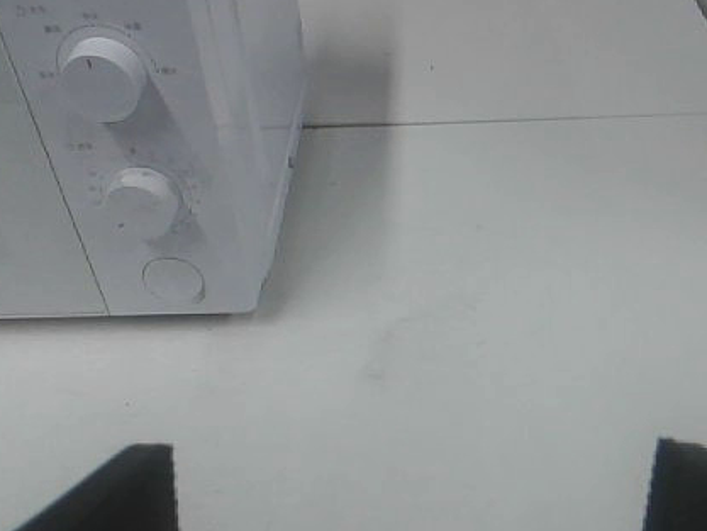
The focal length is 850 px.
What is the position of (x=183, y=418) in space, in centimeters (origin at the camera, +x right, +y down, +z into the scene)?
(-9.7, 8.8, 49.4)

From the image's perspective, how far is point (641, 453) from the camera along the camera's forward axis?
0.443 metres

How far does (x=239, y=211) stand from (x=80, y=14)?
0.428 feet

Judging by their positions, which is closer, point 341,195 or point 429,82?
point 341,195

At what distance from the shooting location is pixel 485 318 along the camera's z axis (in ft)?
1.753

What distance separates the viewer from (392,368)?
0.507 meters

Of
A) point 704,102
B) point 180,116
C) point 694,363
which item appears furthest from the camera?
point 704,102

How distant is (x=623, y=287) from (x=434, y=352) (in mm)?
136

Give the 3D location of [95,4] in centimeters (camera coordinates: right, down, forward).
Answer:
(-11.8, -12.0, 40.5)

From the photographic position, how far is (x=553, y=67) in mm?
768

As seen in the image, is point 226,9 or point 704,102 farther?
point 704,102

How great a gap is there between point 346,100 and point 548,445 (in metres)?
0.401

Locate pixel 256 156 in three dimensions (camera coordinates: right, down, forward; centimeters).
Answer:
(-5.9, -6.7, 52.7)

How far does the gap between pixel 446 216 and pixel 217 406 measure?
22.4 cm

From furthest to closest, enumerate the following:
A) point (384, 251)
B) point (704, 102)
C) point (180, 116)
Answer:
point (704, 102) > point (384, 251) > point (180, 116)

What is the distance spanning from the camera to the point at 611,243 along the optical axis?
0.581 m

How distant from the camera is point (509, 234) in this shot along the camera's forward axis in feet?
1.956

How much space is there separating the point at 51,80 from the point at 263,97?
15.0 cm

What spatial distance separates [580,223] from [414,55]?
0.287 m

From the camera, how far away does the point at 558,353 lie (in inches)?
19.87

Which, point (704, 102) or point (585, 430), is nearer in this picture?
point (585, 430)

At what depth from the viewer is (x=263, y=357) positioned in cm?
52.5

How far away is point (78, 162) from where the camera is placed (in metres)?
0.465
